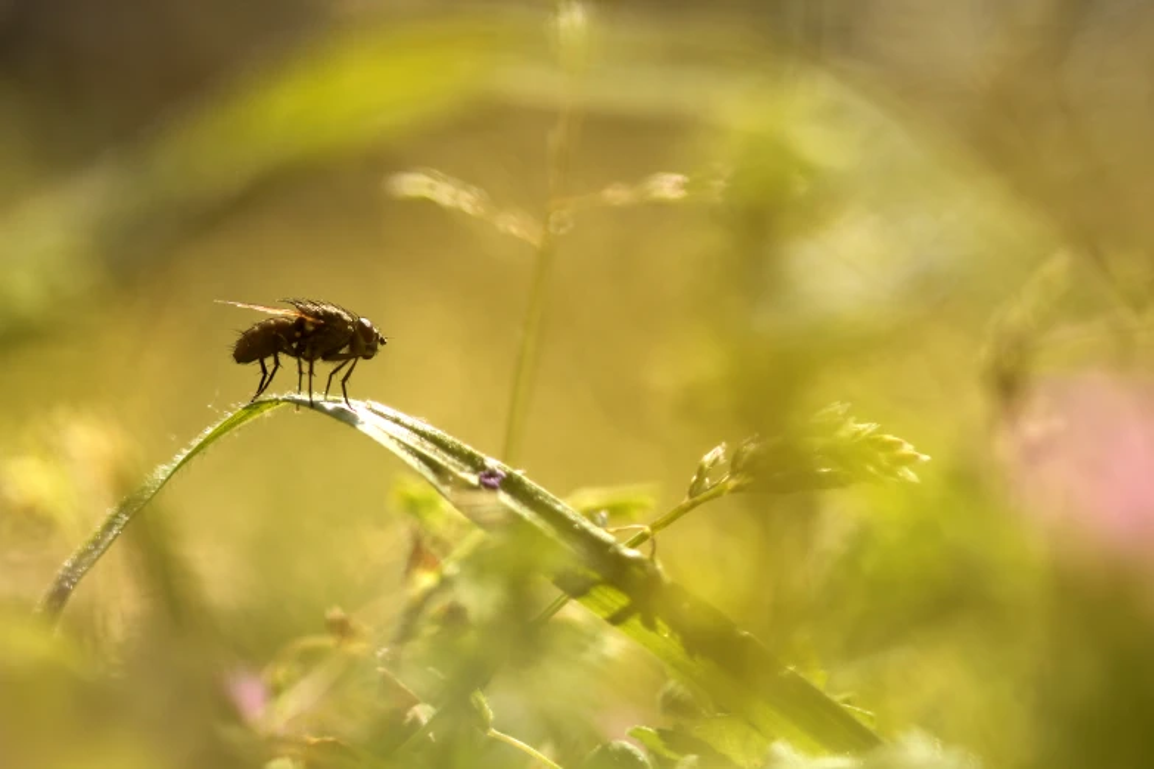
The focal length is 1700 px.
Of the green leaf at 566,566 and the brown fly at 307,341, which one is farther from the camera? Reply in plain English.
The brown fly, I'd say.
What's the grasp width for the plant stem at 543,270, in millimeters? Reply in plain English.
It measures about 1 millimeter.
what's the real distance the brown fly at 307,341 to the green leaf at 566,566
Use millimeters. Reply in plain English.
Approximately 31 millimeters.
